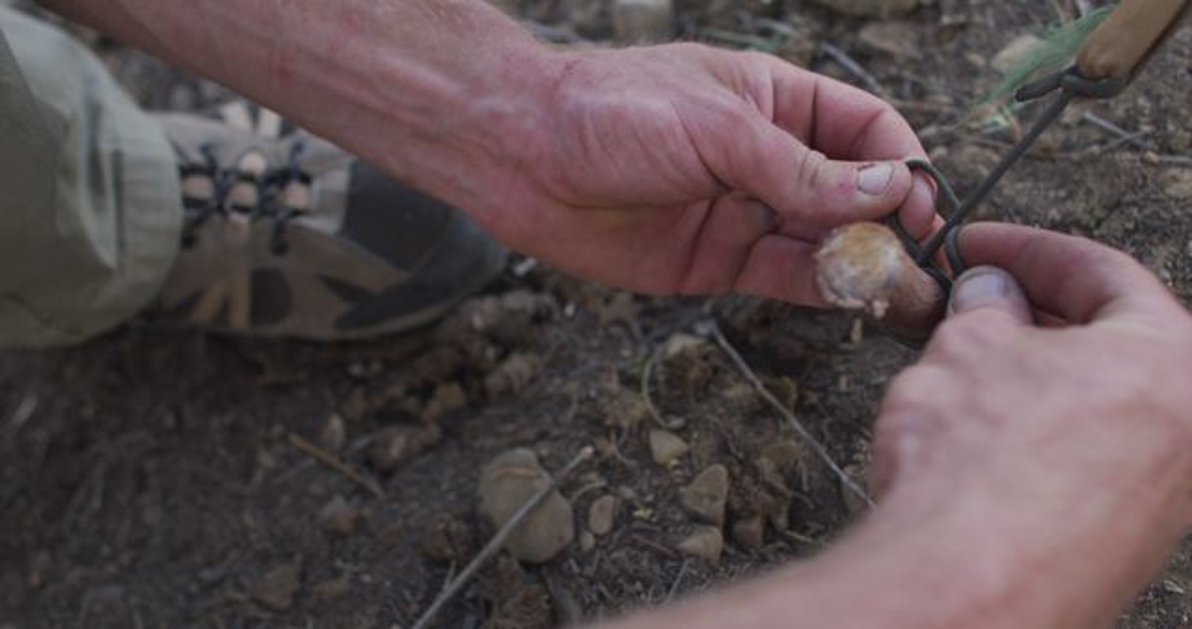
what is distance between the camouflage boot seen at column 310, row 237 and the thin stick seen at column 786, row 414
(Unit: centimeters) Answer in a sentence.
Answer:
From the camouflage boot seen at column 310, row 237 to the thin stick seen at column 786, row 414 it is 27.9 centimeters.
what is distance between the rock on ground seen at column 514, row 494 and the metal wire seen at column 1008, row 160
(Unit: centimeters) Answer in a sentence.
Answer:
From the rock on ground seen at column 514, row 494 to the metal wire seen at column 1008, row 160 it is 27.9 centimeters.
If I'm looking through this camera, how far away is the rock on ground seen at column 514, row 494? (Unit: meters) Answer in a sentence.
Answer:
The rock on ground seen at column 514, row 494 has a depth from the camera of 0.831 meters.
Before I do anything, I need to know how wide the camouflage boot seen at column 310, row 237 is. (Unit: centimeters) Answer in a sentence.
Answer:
Side to side, the width of the camouflage boot seen at column 310, row 237 is about 10.3 centimeters.
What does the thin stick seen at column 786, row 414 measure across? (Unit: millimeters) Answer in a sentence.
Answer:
A gripper closing on the thin stick seen at column 786, row 414 needs an opening of about 4 millimeters.
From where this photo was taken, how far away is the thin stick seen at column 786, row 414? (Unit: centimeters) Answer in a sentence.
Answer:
Seen from the camera, the thin stick seen at column 786, row 414 lies at a depth of 82.6 centimeters.
